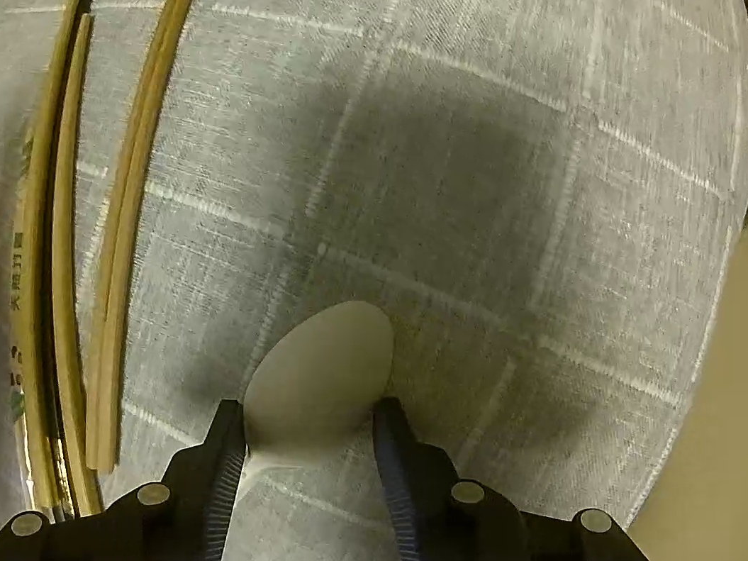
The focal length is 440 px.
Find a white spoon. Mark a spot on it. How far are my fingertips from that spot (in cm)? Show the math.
Where the fingertips would meet: pixel (315, 420), depth ≈ 12.9 cm
White spoon: pixel (315, 389), depth ≈ 11.8 cm
Forward = object depth - fingertip depth = 11.8 - 12.9 = -1.1 cm
Right of the fingertips ≈ 0.0 cm
Down from the fingertips ≈ -1.2 cm
Total distance = √(forward² + right² + down²) = √((-1.1)² + 0.0² + (-1.2)²) = 1.6 cm
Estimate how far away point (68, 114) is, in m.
0.136
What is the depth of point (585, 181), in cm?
11.0
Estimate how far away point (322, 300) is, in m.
0.125
